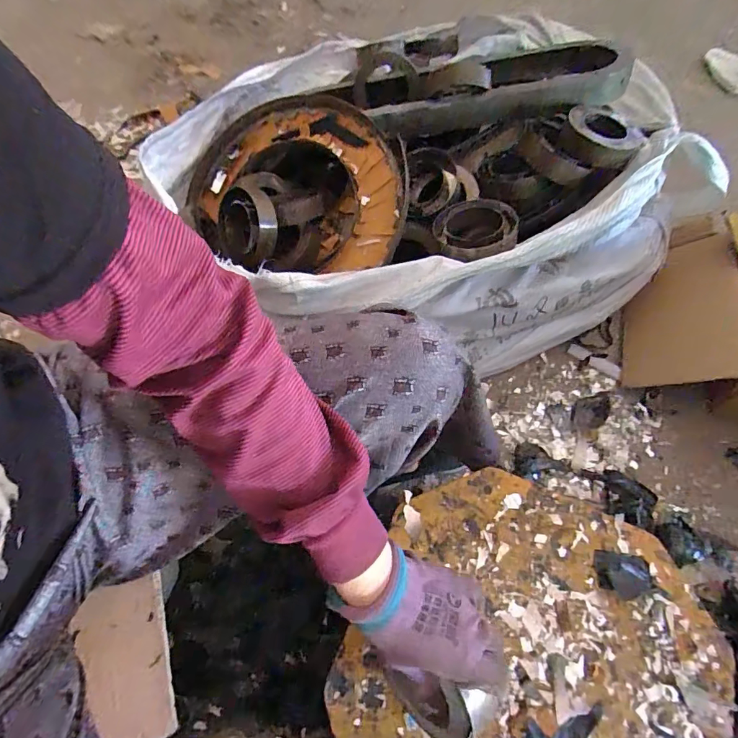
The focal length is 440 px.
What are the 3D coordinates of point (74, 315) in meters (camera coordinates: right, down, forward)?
(-0.141, -0.026, 0.212)

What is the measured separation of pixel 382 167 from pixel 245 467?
0.564 meters

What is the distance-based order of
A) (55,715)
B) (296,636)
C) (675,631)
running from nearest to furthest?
(55,715) < (675,631) < (296,636)

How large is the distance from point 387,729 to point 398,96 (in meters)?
0.895

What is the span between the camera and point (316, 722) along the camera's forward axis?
60.9 centimetres

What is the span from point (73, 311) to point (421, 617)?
0.295m

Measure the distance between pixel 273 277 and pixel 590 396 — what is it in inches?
26.39

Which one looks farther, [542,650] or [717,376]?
[717,376]

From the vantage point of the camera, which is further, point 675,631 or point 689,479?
point 689,479

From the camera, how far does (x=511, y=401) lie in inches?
34.43

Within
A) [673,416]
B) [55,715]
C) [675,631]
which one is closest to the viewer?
[55,715]

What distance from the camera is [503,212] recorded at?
649 millimetres

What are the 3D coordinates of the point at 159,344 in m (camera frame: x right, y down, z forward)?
(-0.116, -0.014, 0.245)

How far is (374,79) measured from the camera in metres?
0.819

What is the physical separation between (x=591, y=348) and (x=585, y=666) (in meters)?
0.646

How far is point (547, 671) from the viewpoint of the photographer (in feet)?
1.411

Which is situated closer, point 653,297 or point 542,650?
point 542,650

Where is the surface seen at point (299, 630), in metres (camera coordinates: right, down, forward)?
(-0.097, 0.368, 0.624)

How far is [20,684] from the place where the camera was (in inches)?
13.09

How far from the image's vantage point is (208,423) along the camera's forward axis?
28.4 centimetres

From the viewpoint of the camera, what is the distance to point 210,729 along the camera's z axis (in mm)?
604

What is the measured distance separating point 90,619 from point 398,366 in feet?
1.312

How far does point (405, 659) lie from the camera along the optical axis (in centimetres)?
31.8
